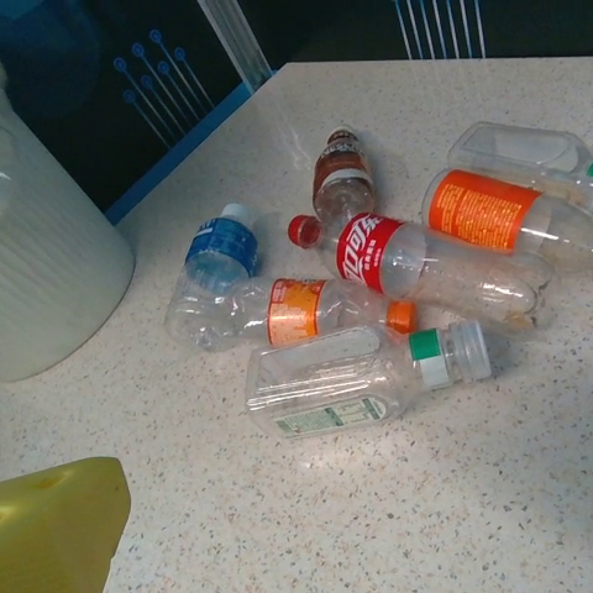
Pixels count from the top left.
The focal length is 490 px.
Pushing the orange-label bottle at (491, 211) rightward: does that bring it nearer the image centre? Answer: no
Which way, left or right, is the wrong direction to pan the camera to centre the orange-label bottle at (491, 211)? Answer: left
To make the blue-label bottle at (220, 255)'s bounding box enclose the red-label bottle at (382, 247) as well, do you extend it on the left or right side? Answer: right
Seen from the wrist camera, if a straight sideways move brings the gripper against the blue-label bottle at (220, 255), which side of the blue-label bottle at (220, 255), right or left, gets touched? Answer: right
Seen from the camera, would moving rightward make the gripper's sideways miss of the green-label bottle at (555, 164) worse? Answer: no
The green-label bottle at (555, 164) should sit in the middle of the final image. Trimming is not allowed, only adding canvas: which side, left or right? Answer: right
